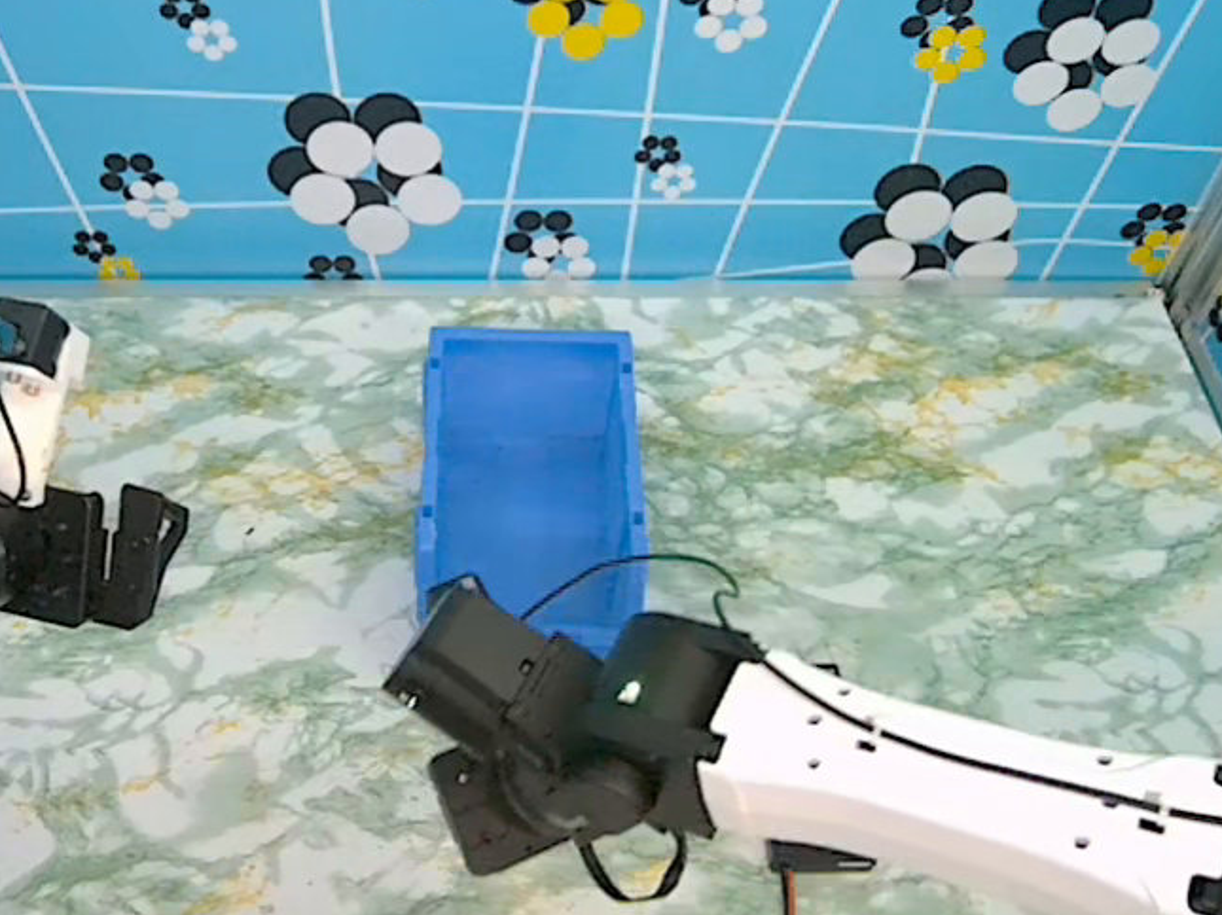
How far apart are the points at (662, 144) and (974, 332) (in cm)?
31.5
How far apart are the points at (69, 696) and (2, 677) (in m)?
0.05
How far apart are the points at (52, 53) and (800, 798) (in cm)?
82.1
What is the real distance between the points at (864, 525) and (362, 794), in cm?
43.6
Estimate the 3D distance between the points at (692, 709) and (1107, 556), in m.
0.64
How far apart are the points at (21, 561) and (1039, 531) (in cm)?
77.9
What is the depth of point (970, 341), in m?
1.19
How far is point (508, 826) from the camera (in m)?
0.71
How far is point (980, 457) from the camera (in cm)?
110.8
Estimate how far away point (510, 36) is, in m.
1.08
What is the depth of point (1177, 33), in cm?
106.6
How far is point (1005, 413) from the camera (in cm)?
113.7
